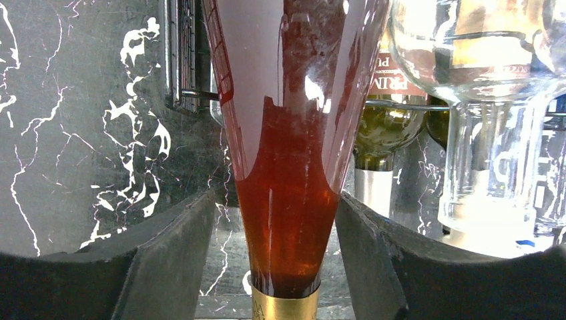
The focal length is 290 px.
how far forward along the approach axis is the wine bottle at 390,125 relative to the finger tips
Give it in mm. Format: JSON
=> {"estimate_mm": 70}
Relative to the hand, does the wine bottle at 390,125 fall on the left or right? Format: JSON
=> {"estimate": "right"}
